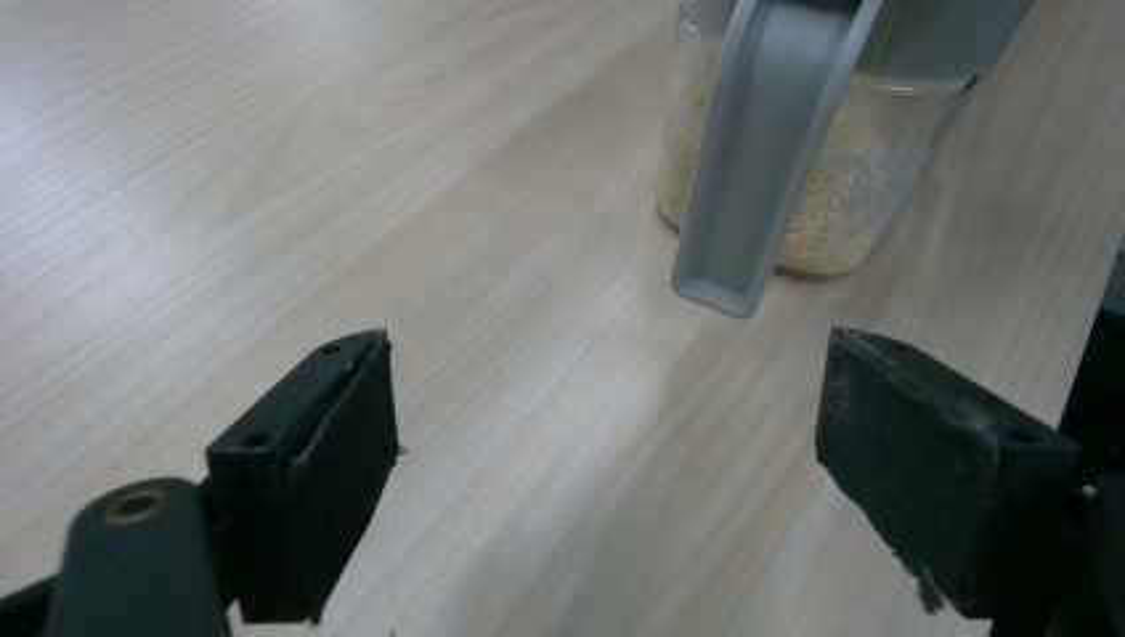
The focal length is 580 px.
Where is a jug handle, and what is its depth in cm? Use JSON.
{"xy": [794, 41], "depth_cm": 10.3}
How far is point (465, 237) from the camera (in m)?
0.192
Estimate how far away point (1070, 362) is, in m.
0.159
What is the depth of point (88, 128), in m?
0.233
